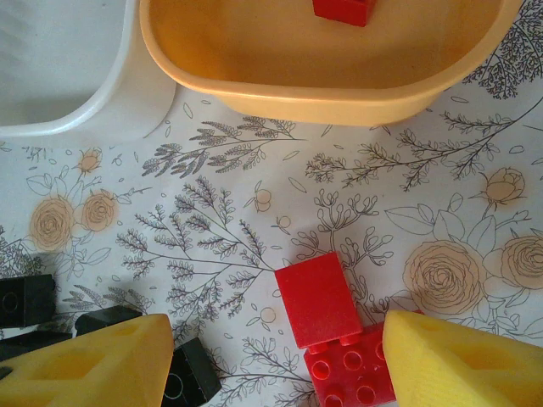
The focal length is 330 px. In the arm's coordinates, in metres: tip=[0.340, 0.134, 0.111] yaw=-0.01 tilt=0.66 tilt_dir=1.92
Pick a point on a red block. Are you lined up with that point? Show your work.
Red block: at (321, 311)
Spot straight below the gripper: (314, 301)
Gap right in the picture ≈ 0.002 m
Gap up in the picture ≈ -0.005 m
Picture right, in the arm's axes = (cos(yaw), sin(yaw)) = (cos(-0.01), sin(-0.01)) = (1.000, -0.010)
Picture up, in the arm's axes = (-sin(yaw), cos(yaw)) = (0.010, 1.000)
Move = gap right * picture right + gap up * picture up = 0.002 * (1.000, -0.010) + (-0.005) * (0.010, 1.000) = (0.002, -0.005) m
Target = tip + move = (0.340, 0.134) + (0.002, -0.005) = (0.342, 0.129) m
Distance to move = sqrt(0.002^2 + (-0.005)^2) = 0.005 m
Lined up (within 0.02 m)? 0.005 < 0.02, so yes
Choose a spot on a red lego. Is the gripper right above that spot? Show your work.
Red lego: at (349, 375)
Spot straight below the gripper: (314, 301)
Gap right in the picture ≈ 0.013 m
Gap up in the picture ≈ -0.036 m
Picture right, in the arm's axes = (cos(yaw), sin(yaw)) = (cos(-0.01), sin(-0.01)) = (1.000, -0.010)
Picture up, in the arm's axes = (-sin(yaw), cos(yaw)) = (0.010, 1.000)
Move = gap right * picture right + gap up * picture up = 0.013 * (1.000, -0.010) + (-0.036) * (0.010, 1.000) = (0.013, -0.036) m
Target = tip + move = (0.340, 0.134) + (0.013, -0.036) = (0.353, 0.098) m
Distance to move = sqrt(0.013^2 + (-0.036)^2) = 0.038 m
Lined up (within 0.02 m)? 0.038 >= 0.02, so no
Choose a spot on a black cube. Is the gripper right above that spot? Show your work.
Black cube: at (27, 297)
Spot straight below the gripper: (314, 301)
Gap right in the picture ≈ -0.185 m
Gap up in the picture ≈ -0.001 m
Picture right, in the arm's axes = (cos(yaw), sin(yaw)) = (cos(-0.01), sin(-0.01)) = (1.000, -0.010)
Picture up, in the arm's axes = (-sin(yaw), cos(yaw)) = (0.010, 1.000)
Move = gap right * picture right + gap up * picture up = -0.185 * (1.000, -0.010) + (-0.001) * (0.010, 1.000) = (-0.185, 0.001) m
Target = tip + move = (0.340, 0.134) + (-0.185, 0.001) = (0.155, 0.135) m
Distance to move = sqrt((-0.185)^2 + 0.001^2) = 0.185 m
Lined up (within 0.02 m)? 0.185 >= 0.02, so no
